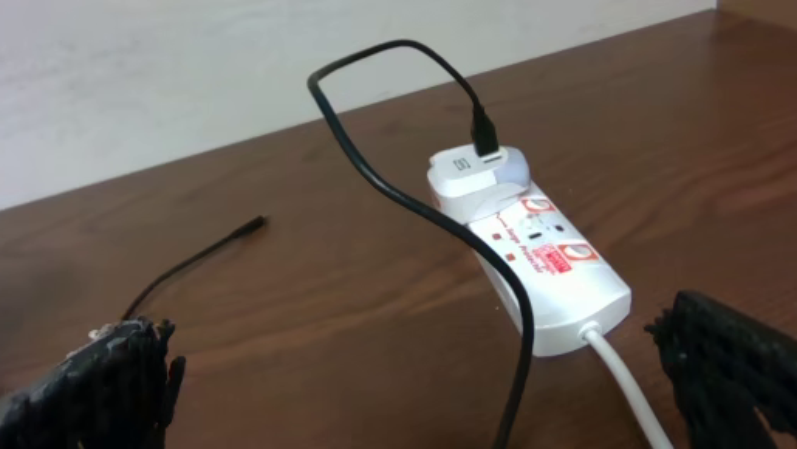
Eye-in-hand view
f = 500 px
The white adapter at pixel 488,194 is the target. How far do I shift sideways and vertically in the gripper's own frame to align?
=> right 6.1 cm, down 8.8 cm
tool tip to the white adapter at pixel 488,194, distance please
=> 25.8 cm
